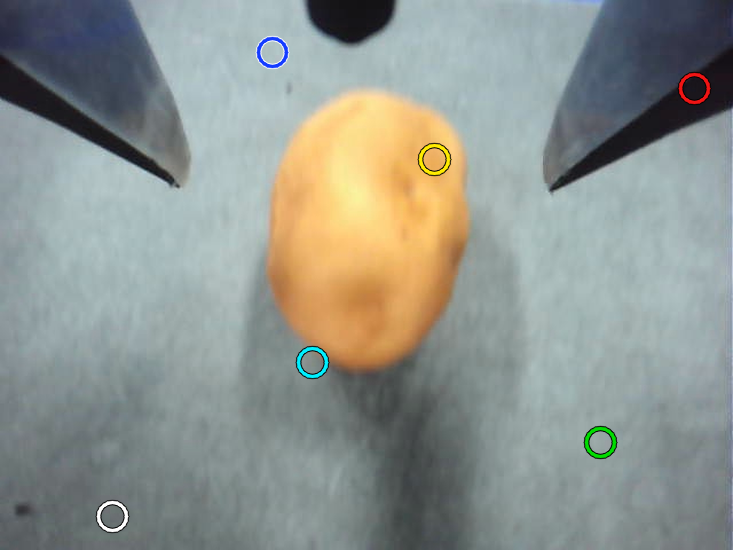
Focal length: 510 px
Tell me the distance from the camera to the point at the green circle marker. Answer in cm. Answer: 17.1
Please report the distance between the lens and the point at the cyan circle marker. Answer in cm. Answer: 18.6
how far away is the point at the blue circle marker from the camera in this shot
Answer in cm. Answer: 24.6
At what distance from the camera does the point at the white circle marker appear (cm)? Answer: 16.9
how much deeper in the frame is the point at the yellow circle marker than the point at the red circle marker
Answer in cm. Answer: 7.8
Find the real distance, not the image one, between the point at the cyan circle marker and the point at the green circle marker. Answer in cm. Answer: 10.1
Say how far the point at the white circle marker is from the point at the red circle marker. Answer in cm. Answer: 19.2
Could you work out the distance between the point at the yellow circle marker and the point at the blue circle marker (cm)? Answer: 12.9
